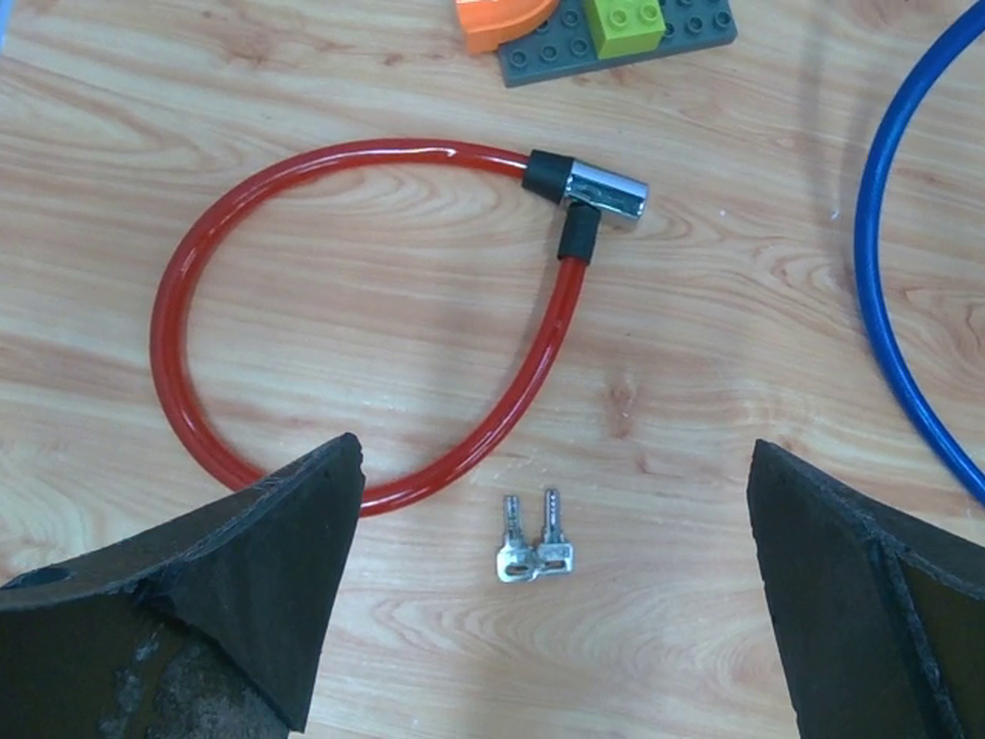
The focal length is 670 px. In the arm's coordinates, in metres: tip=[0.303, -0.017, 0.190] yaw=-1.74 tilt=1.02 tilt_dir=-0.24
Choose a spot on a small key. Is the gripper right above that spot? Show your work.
Small key: pixel (517, 562)
Going straight down, the gripper lands at: (512, 457)
Offset right in the picture ≈ 0.003 m
Offset up in the picture ≈ -0.050 m
Picture right, in the arm's axes = (cos(yaw), sin(yaw)) = (cos(-1.74), sin(-1.74)) = (-0.168, -0.986)
Picture up, in the arm's axes = (-sin(yaw), cos(yaw)) = (0.986, -0.168)
Move = offset right · picture right + offset up · picture up = 0.003 · (-0.168, -0.986) + (-0.050) · (0.986, -0.168) = (-0.050, 0.005) m
New position = tip + move = (0.303, -0.017) + (-0.050, 0.005) = (0.253, -0.012) m
Length of the move = √((-0.050)² + 0.005²) = 0.050 m
Lined up (within 0.02 m)? 0.050 ≥ 0.02, so no
